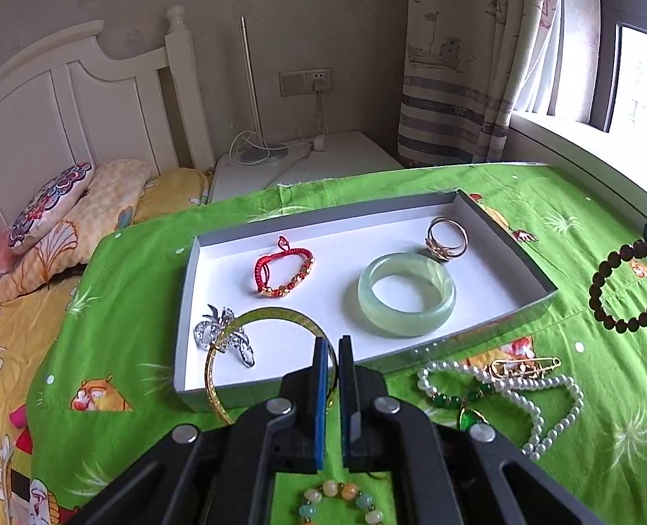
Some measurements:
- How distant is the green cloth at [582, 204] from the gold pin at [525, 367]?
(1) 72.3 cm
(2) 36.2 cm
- (2)
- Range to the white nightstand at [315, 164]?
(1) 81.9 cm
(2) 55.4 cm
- (1)
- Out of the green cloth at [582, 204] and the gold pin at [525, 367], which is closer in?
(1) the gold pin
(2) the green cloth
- (1)
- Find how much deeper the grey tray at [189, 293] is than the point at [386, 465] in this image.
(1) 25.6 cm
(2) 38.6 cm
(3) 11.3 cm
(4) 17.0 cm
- (4)
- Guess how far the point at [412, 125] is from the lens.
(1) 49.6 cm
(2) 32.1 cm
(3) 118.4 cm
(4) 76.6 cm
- (4)
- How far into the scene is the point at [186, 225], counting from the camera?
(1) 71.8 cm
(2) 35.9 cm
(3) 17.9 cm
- (2)
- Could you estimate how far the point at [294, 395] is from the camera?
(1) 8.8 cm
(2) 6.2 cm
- (1)
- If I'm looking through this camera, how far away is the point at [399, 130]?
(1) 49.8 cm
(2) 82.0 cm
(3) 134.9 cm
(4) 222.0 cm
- (2)
